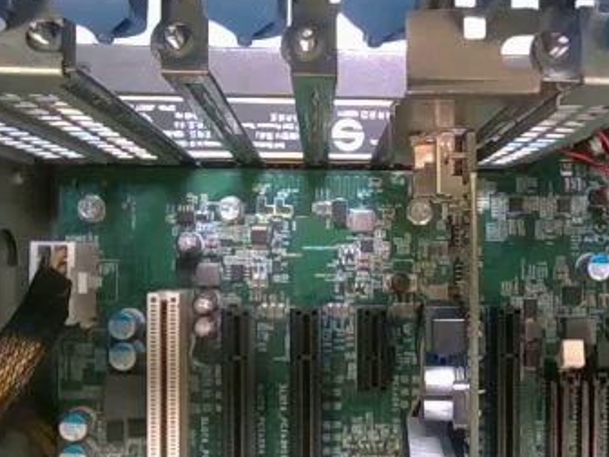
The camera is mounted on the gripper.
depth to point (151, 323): 8 in.
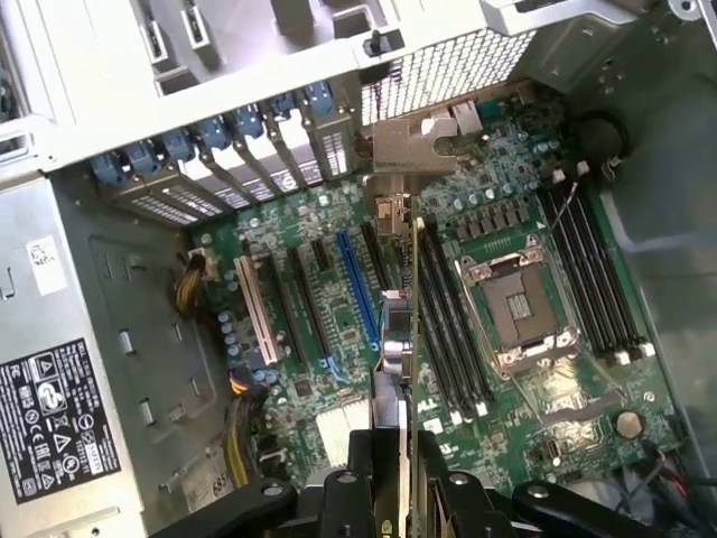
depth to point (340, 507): 3 in.
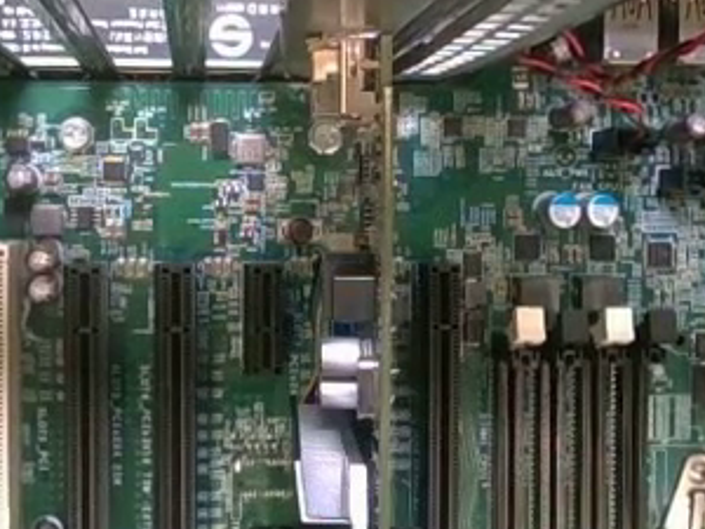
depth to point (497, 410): 9 in.
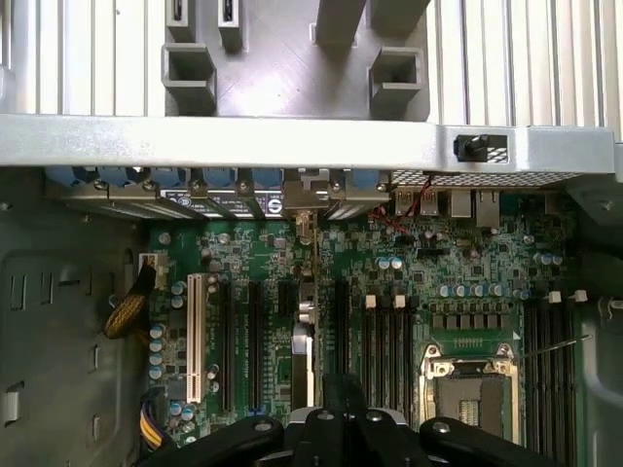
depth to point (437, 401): 11 in.
